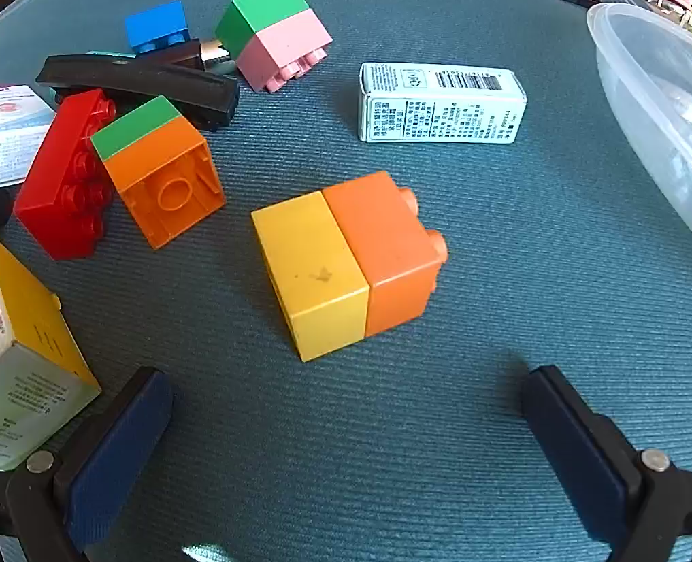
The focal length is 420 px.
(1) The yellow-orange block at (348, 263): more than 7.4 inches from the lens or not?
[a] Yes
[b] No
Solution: [b]
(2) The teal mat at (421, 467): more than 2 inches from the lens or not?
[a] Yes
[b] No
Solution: [a]
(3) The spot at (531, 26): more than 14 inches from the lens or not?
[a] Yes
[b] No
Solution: [b]
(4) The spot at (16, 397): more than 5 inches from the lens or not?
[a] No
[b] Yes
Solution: [a]
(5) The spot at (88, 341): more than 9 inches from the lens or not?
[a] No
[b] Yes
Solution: [a]
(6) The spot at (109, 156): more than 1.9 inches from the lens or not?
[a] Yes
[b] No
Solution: [a]
